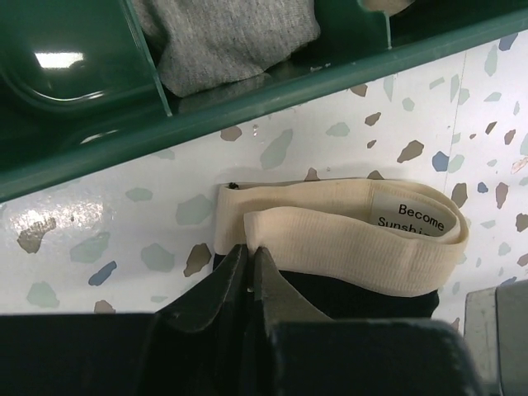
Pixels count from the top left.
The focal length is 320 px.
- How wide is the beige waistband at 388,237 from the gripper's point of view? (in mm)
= 53
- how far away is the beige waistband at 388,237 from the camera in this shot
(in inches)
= 5.7
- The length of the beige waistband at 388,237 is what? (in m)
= 0.119
